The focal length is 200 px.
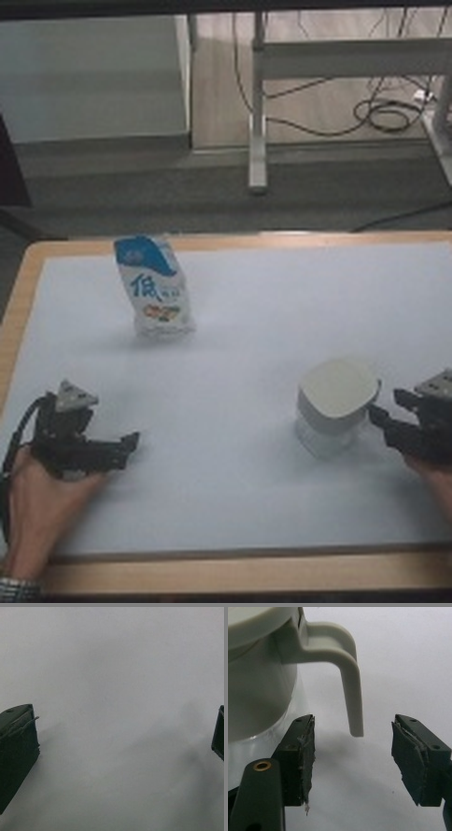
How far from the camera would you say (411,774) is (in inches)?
3.30

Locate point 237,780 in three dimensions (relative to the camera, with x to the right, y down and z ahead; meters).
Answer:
(-0.075, 0.045, 0.146)

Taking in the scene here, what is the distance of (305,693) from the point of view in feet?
0.646

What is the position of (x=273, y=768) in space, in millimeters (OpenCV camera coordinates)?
(-22, 17, 67)

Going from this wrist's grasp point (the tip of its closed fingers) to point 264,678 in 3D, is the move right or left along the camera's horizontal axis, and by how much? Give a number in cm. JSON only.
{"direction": "left", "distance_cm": 3.5}

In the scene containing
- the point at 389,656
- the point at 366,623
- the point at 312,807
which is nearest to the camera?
the point at 312,807

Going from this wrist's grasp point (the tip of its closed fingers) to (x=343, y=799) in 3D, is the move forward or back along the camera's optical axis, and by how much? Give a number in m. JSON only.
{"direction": "forward", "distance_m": 0.023}

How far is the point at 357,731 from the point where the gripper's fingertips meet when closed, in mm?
18

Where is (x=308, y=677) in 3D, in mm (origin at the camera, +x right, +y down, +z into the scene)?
(-33, -43, 211)

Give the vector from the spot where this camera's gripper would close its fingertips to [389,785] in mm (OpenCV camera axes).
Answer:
(27, 37, 26)

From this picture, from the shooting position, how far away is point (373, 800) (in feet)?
0.438

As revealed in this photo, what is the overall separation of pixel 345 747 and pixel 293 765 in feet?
0.288

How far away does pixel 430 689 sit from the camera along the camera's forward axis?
0.626 feet

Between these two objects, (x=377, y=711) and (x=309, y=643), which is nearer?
(x=309, y=643)

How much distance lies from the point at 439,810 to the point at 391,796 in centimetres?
3.0

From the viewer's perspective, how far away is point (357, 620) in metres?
0.275

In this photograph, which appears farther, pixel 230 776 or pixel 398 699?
pixel 398 699

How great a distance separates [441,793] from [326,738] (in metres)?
0.102

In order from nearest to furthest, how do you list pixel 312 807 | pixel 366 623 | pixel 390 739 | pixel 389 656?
1. pixel 312 807
2. pixel 390 739
3. pixel 389 656
4. pixel 366 623

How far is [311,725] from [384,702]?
0.104 meters

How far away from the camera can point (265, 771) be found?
0.066m

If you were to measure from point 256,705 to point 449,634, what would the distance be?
0.828ft

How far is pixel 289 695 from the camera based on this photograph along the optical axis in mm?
93

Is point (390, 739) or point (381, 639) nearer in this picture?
point (390, 739)

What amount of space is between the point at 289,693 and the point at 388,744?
9.5 centimetres

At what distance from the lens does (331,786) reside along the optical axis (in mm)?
141

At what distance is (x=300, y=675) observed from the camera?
0.699 feet
